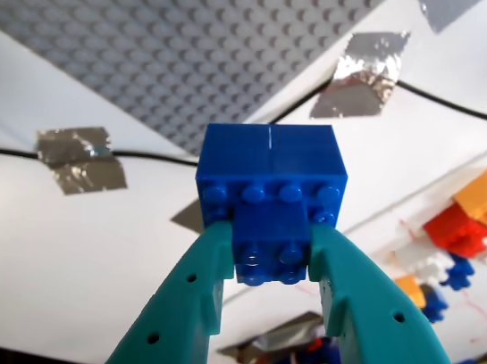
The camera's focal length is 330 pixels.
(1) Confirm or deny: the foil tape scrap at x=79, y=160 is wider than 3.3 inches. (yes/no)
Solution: no
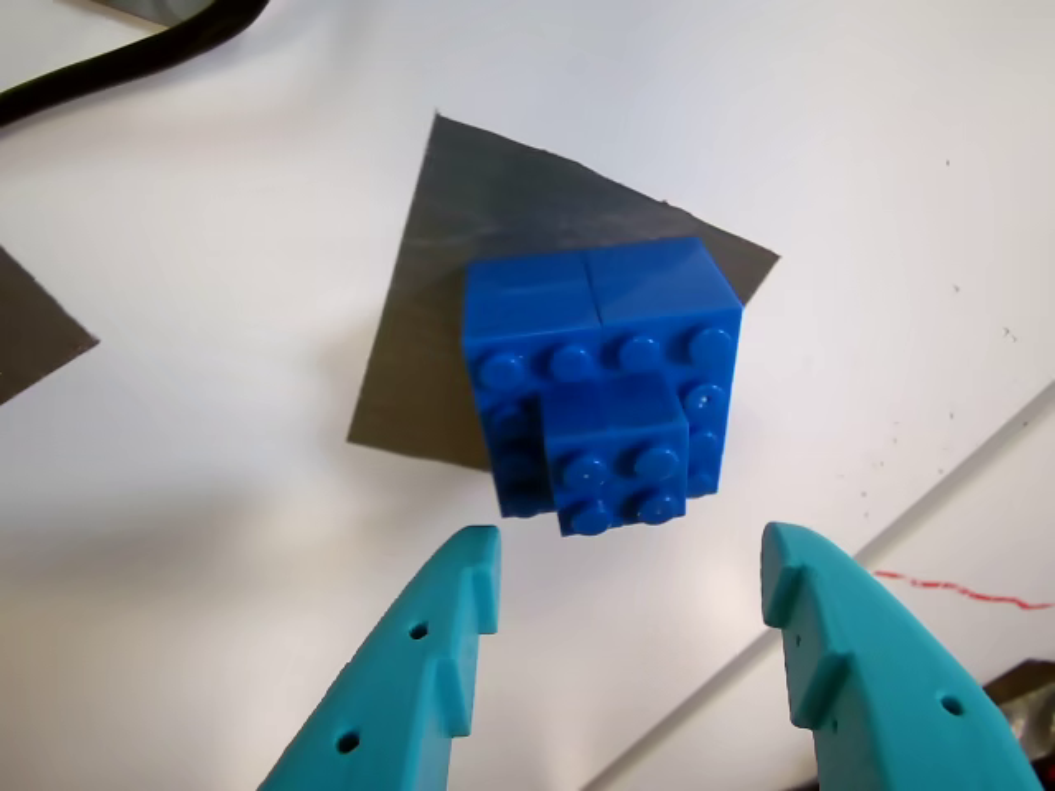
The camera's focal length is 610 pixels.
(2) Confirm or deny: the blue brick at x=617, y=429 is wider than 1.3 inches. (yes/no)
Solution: no
